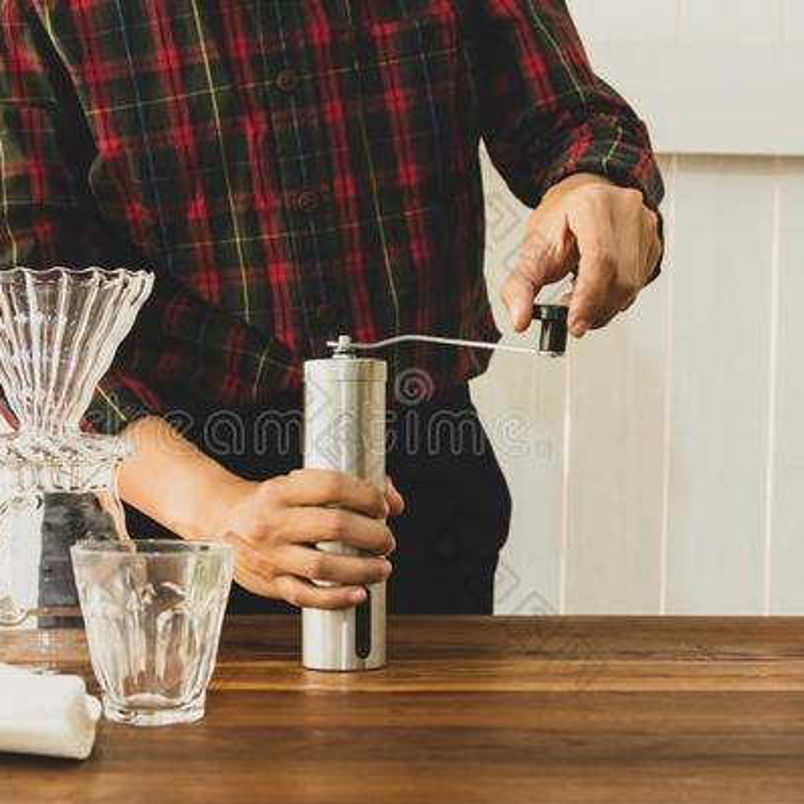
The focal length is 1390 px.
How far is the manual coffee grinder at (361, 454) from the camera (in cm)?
77.7
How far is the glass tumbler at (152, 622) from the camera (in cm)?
63.9
